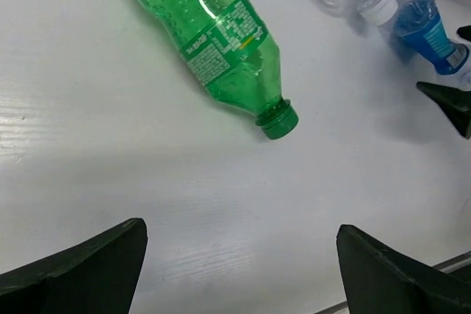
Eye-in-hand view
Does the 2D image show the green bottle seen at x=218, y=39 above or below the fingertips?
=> Above.
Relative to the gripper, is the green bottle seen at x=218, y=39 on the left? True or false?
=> True.
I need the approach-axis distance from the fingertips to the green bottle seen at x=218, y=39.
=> Approx. 5.2 in.
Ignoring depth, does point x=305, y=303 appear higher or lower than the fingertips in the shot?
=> Lower.
